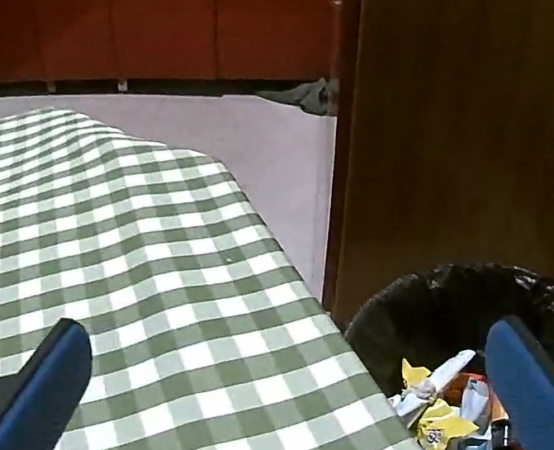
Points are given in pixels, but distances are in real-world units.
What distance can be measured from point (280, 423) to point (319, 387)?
0.090 feet

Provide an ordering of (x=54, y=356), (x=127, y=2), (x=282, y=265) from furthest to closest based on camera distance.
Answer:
(x=127, y=2), (x=282, y=265), (x=54, y=356)

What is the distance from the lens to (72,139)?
44.4cm

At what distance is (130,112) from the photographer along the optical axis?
1.77 m

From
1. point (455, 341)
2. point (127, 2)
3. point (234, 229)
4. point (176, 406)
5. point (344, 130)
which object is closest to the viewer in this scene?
point (176, 406)

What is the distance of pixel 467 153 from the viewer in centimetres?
68.6

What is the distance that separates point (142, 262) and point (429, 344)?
239mm

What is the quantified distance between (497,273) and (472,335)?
0.06 metres

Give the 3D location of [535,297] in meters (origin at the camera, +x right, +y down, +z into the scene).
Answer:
(0.207, 0.062, 0.371)

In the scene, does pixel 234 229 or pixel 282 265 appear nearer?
pixel 282 265

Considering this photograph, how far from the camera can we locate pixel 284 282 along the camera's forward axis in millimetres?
293

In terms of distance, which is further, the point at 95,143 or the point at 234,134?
the point at 234,134

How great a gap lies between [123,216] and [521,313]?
1.045ft

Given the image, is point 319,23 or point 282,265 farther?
point 319,23

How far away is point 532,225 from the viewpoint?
2.473ft

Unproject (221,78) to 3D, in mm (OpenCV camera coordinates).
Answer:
(-204, -534, 1799)

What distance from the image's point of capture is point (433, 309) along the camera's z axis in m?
0.39

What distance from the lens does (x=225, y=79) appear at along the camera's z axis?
1.86 m

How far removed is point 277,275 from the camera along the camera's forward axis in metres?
0.30

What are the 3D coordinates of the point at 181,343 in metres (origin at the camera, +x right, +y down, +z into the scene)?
(-0.049, 0.061, 0.252)

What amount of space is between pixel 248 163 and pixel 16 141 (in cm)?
107.4

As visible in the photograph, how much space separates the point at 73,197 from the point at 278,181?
1.10 metres

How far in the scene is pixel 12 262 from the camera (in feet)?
1.00
